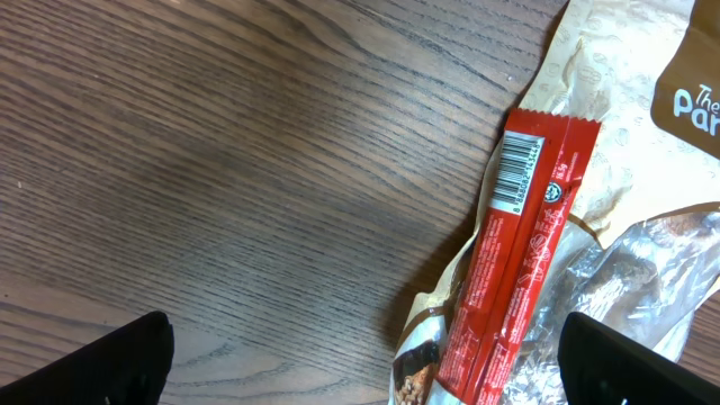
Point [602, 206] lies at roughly 0.145 m from the camera.
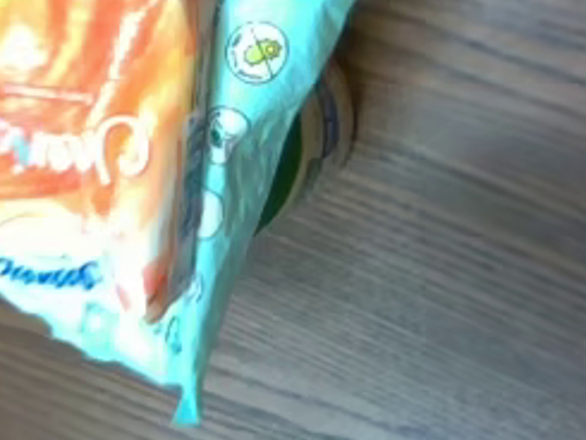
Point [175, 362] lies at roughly 0.187 m from the camera.
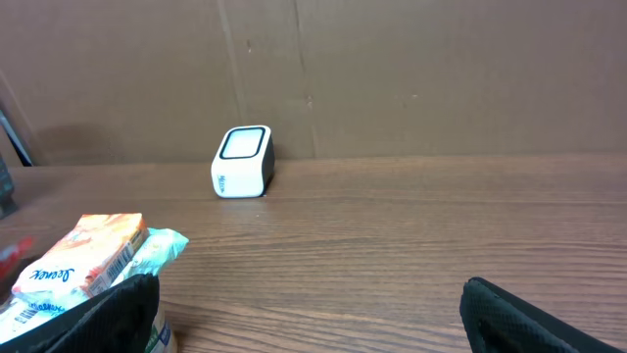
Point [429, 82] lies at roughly 0.546 m from the camera.
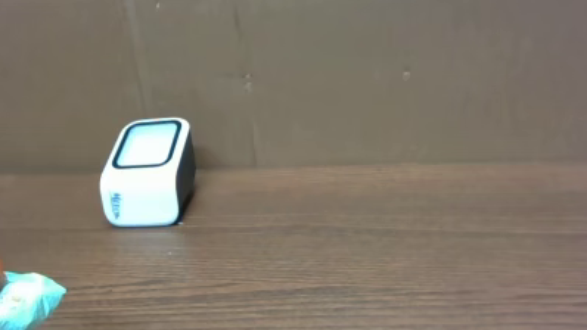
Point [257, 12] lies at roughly 0.579 m from the camera.
